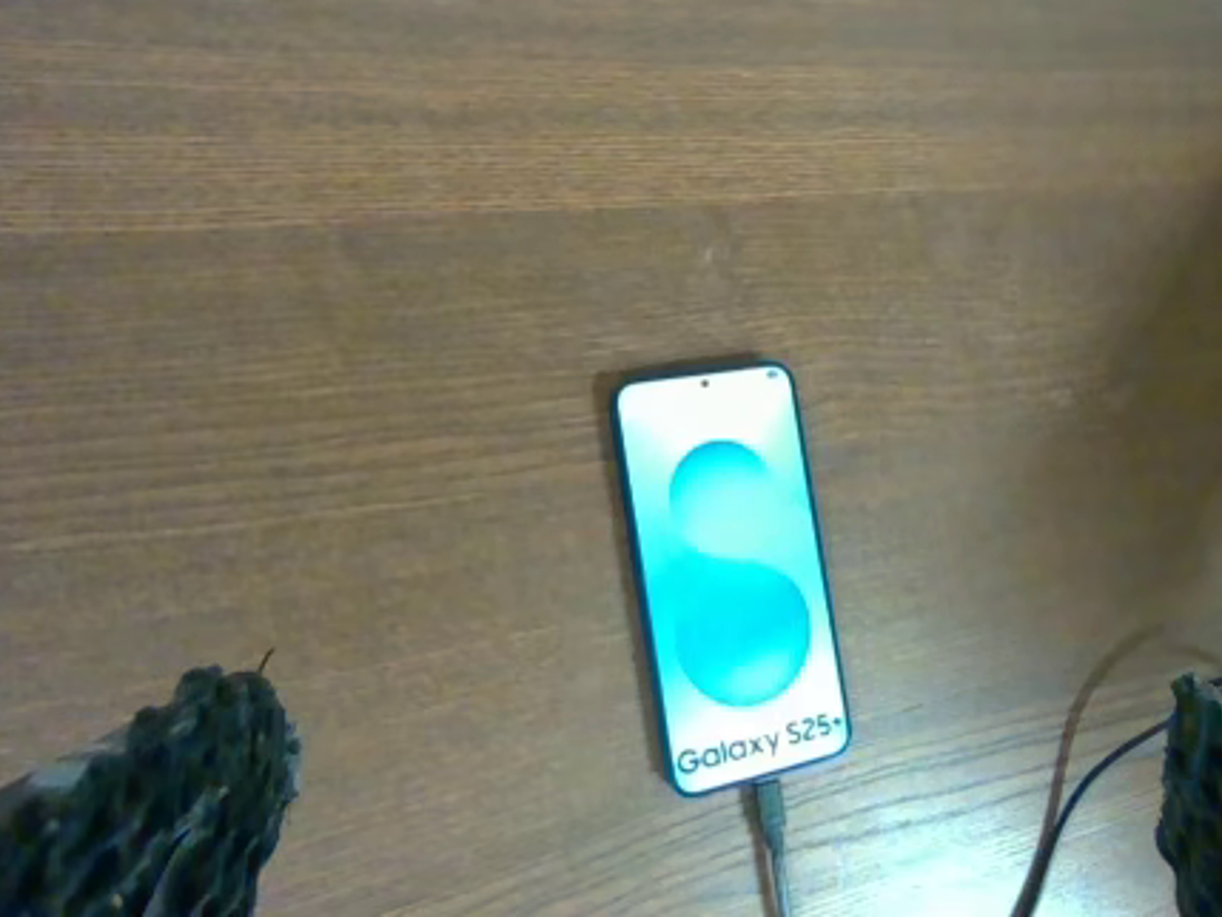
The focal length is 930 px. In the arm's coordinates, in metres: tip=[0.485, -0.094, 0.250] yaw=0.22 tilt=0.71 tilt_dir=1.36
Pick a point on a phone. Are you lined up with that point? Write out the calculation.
Phone: at (727, 551)
Where the gripper would land if lowered straight down: (495, 617)
Gap right in the picture ≈ 0.086 m
Gap up in the picture ≈ 0.026 m
Picture right, in the arm's axes = (cos(yaw), sin(yaw)) = (cos(0.22), sin(0.22)) = (0.976, 0.218)
Picture up, in the arm's axes = (-sin(yaw), cos(yaw)) = (-0.218, 0.976)
Move = gap right · picture right + gap up · picture up = 0.086 · (0.976, 0.218) + 0.026 · (-0.218, 0.976) = (0.078, 0.044) m
Goal = tip + move = (0.485, -0.094) + (0.078, 0.044) = (0.563, -0.050) m
Distance to move = √(0.078² + 0.044²) = 0.090 m
Lined up (within 0.02 m)? 0.090 ≥ 0.02, so no
